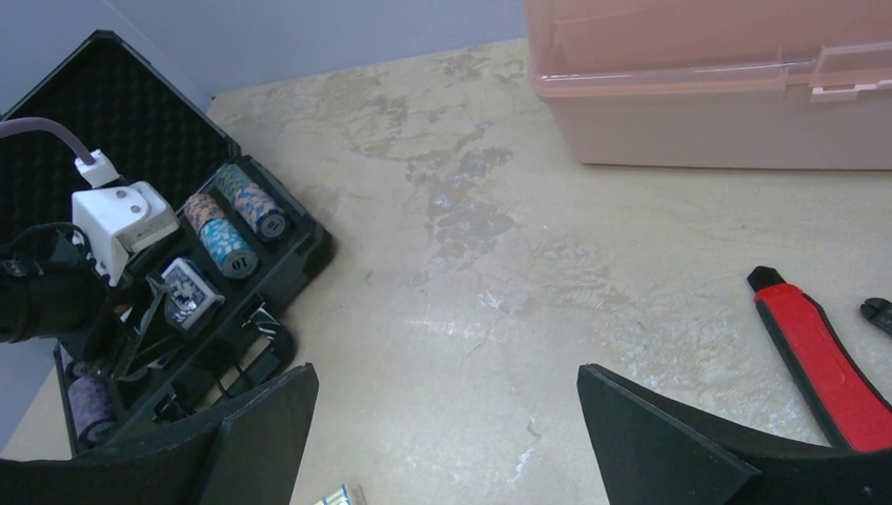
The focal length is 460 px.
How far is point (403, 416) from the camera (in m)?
0.388
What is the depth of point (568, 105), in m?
0.351
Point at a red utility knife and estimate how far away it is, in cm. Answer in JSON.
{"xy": [850, 409], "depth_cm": 26.0}
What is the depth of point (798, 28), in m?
0.260
